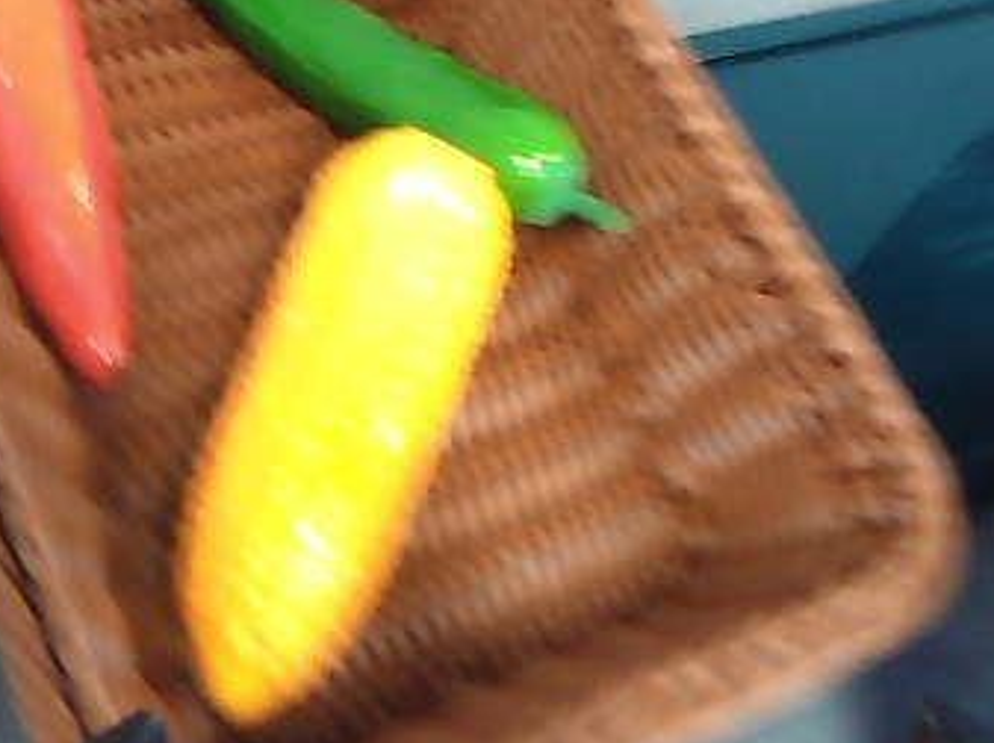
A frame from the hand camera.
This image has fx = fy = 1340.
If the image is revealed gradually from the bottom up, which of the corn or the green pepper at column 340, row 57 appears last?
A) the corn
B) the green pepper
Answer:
B
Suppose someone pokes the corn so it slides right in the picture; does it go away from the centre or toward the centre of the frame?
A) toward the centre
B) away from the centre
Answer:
A
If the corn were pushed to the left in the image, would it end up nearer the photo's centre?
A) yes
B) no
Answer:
B
